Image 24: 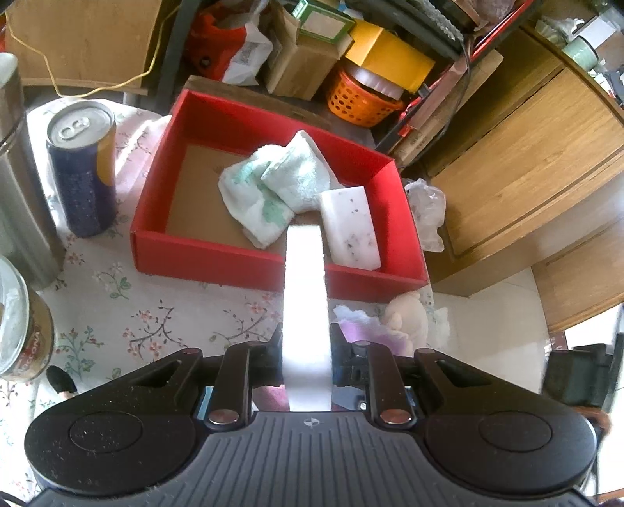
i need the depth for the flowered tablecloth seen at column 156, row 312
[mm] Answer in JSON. {"result_mm": 214}
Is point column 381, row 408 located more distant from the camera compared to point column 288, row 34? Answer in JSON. {"result": false}
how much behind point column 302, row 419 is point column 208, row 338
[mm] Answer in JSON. {"result_mm": 168}
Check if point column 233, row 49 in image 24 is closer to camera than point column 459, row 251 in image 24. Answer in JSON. {"result": true}
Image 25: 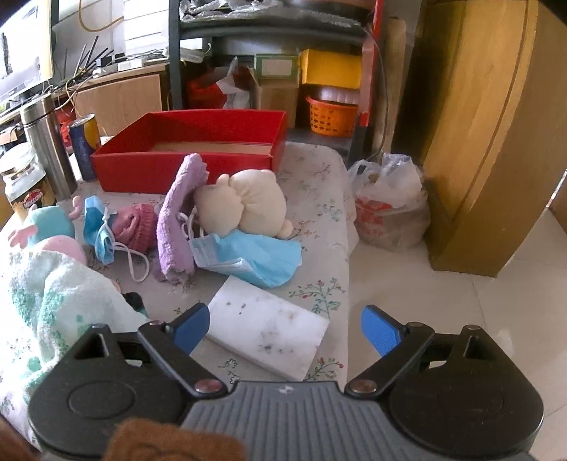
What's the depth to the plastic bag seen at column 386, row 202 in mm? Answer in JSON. {"result_mm": 551}
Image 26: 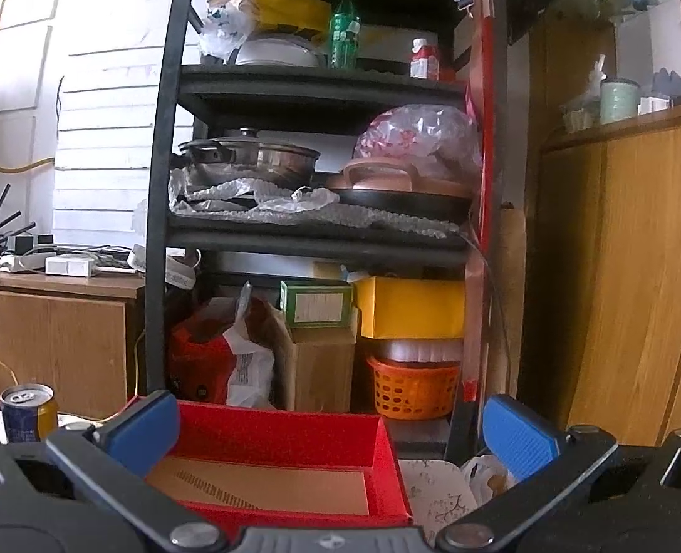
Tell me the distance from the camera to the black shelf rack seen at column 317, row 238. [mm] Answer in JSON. {"result_mm": 741}
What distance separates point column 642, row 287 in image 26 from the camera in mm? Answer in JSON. {"result_mm": 628}
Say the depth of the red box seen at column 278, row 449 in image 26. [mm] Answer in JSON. {"result_mm": 476}
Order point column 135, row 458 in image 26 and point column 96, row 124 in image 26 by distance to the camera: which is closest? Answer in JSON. {"result": "point column 135, row 458 in image 26"}
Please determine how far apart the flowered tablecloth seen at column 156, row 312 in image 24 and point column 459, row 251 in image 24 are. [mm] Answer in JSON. {"result_mm": 726}
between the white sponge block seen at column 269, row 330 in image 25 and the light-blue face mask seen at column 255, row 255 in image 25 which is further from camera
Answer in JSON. {"result": "light-blue face mask"}
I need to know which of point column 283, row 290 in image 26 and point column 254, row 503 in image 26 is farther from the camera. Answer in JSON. {"result": "point column 283, row 290 in image 26"}
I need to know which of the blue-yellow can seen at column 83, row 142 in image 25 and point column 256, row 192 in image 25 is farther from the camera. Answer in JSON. {"result": "blue-yellow can seen at column 83, row 142 in image 25"}
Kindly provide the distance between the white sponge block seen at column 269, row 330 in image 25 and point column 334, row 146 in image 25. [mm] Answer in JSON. {"result_mm": 690}
